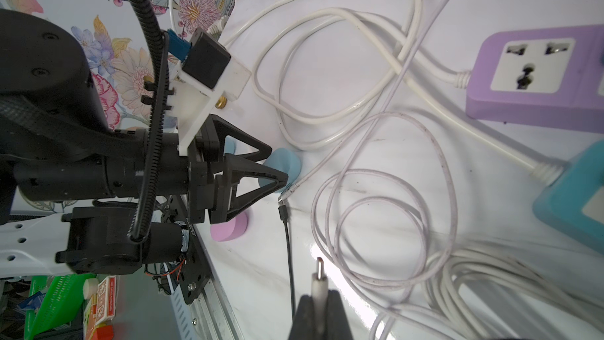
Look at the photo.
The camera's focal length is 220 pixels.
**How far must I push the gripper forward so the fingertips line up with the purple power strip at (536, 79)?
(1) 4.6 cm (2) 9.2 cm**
(2) 9.2 cm

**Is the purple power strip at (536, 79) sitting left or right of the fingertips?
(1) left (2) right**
(2) right

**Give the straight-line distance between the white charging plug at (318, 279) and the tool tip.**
1.8 cm

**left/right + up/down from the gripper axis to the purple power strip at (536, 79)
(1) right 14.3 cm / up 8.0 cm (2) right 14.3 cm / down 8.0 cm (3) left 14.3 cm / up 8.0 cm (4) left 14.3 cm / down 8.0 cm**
(1) right 14.3 cm / up 8.0 cm

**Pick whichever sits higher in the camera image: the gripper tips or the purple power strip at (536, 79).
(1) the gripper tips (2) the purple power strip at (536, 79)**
(2) the purple power strip at (536, 79)

